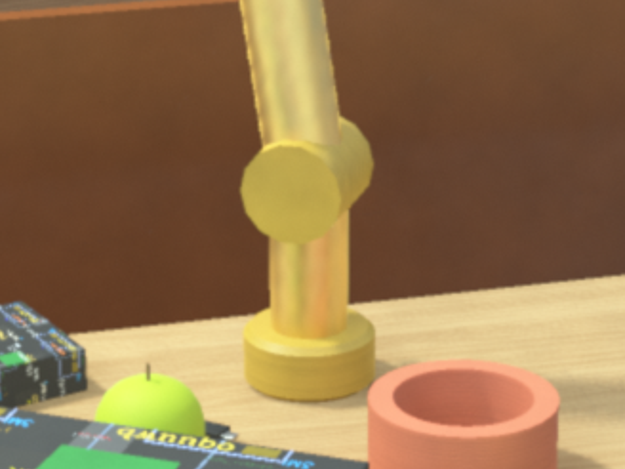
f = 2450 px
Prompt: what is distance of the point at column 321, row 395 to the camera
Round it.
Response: 5 ft

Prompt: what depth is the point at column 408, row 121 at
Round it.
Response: 6 ft

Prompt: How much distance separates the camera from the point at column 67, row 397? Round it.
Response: 5 ft

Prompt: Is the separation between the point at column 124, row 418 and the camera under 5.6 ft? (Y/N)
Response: Y

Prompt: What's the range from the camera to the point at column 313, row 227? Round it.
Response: 5 ft

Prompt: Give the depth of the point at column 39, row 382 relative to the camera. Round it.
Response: 5 ft

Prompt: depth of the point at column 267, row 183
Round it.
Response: 5 ft

